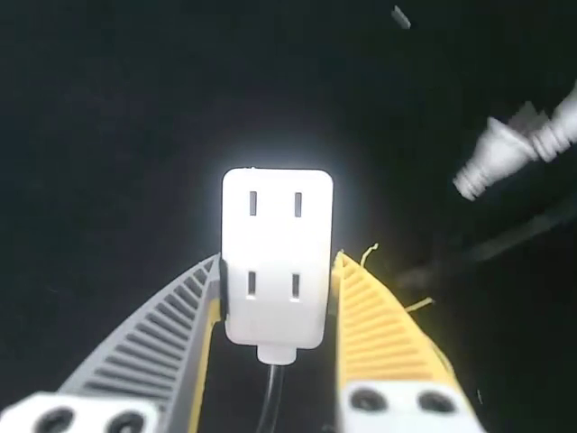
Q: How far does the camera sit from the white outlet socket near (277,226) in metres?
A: approx. 0.123 metres
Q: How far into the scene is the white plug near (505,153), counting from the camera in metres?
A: approx. 0.206 metres
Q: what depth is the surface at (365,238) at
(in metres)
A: approx. 0.223 metres
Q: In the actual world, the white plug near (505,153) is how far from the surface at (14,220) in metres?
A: approx. 0.262 metres
